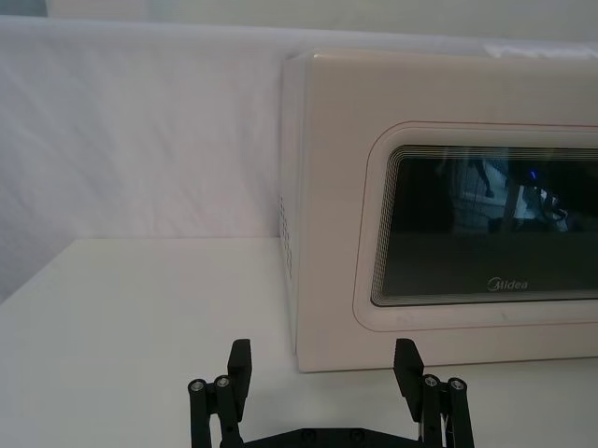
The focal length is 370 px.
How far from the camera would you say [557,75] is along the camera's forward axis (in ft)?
0.759

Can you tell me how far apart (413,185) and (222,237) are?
381 mm

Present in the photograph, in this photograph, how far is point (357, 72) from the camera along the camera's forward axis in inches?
8.77

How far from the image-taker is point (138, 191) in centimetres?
53.7

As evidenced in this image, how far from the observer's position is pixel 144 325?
393 millimetres

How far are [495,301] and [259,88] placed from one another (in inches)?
15.12

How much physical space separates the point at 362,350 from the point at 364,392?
3.8cm

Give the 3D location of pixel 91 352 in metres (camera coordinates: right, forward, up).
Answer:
(-0.203, 0.354, -0.124)

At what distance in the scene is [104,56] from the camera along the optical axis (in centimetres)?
46.2

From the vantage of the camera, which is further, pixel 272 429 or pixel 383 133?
pixel 272 429

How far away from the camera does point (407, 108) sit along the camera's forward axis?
0.235 metres

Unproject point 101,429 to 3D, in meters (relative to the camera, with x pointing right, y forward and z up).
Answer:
(-0.156, 0.285, -0.160)

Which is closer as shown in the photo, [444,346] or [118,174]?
[444,346]

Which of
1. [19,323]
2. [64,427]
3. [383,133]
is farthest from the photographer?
[19,323]

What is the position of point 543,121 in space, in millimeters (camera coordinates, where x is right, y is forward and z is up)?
(160, 244, 68)

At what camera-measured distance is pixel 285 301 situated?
448 mm

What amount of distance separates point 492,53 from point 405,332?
1.351 feet

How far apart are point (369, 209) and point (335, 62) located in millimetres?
102

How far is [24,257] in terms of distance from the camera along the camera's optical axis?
0.554 m

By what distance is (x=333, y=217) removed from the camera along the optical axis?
267 mm

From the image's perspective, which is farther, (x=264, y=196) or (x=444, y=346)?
(x=264, y=196)

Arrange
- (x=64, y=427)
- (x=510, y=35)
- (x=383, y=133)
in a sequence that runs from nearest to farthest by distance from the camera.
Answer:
(x=383, y=133)
(x=64, y=427)
(x=510, y=35)

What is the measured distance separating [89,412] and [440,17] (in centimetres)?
69.5
